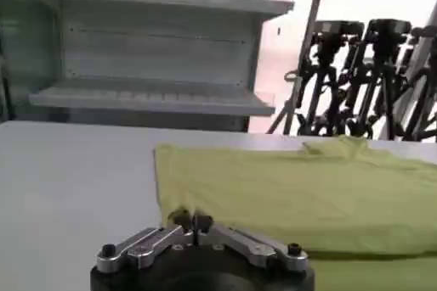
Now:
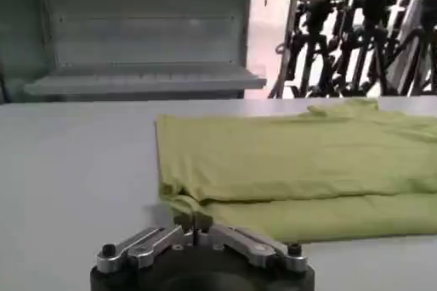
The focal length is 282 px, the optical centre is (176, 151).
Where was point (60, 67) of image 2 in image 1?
[67, 76]
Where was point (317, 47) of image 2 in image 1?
[326, 79]
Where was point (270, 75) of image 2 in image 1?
[277, 102]
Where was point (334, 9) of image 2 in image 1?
[346, 43]
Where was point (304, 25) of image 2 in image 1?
[315, 56]
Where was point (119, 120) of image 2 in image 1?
[128, 150]
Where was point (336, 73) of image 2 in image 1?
[344, 105]
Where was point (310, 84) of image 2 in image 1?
[317, 114]
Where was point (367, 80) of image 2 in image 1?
[374, 114]
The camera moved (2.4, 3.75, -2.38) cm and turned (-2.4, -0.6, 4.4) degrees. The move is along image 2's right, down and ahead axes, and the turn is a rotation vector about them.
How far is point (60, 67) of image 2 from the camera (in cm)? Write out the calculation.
Match in image 1: (67, 76)
Lens distortion: small
With the camera's turn undone = (67, 76) rotated by (2.4, 0.6, -4.4) degrees = (63, 72)
Disparity in y = 72 - 67 = 5 px, too small to triangulate
Estimated depth: about 132.6 cm
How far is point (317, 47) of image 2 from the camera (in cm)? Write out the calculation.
Match in image 1: (326, 79)
Lens distortion: small
With the camera's turn undone = (326, 79) rotated by (2.4, 0.6, -4.4) degrees = (325, 54)
Disparity in x = 325 - 317 = 8 px, too small to triangulate
Estimated depth: about 118.0 cm
